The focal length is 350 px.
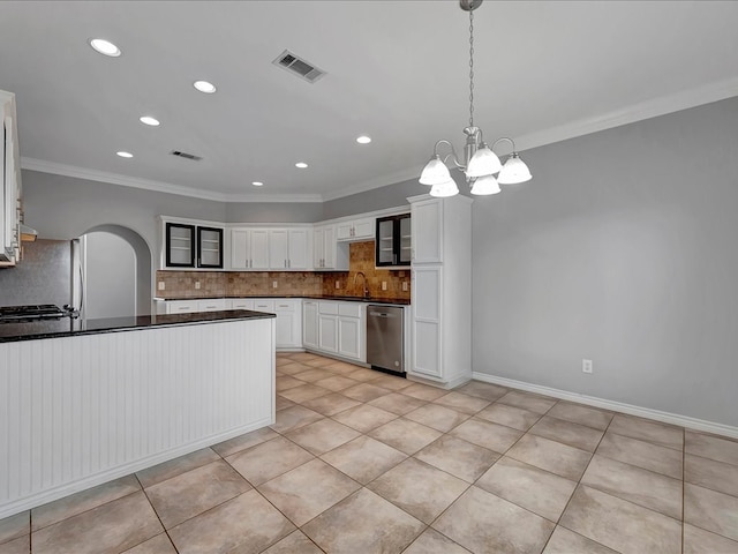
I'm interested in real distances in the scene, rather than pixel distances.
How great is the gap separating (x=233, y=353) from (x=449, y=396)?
7.40ft

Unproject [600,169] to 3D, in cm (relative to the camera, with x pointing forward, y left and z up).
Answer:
(334, -220, 102)

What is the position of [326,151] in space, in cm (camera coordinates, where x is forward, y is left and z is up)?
(419, 50, 149)

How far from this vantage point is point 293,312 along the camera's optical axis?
5910mm

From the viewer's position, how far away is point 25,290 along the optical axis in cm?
400

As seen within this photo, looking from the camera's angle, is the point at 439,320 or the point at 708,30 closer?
the point at 708,30

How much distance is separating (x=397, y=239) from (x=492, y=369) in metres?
2.01

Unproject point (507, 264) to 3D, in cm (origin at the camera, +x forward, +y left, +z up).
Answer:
(396, -157, 14)

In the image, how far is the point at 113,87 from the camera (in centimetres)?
273

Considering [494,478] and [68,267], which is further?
[68,267]

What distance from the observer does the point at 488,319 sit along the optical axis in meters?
4.15

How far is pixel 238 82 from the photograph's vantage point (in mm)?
2682

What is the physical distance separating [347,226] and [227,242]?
2.16 m

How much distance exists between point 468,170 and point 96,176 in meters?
5.32

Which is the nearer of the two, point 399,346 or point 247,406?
point 247,406

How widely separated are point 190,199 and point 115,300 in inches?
106

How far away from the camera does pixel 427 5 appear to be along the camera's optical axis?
1.92 m

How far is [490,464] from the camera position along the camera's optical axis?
2.39m

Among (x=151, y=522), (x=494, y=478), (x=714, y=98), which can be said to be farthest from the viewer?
(x=714, y=98)

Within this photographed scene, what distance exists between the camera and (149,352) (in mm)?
2348

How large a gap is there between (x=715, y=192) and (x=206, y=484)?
14.1 ft

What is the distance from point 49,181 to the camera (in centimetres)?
452

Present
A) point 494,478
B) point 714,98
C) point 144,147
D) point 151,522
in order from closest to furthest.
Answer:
point 151,522 < point 494,478 < point 714,98 < point 144,147
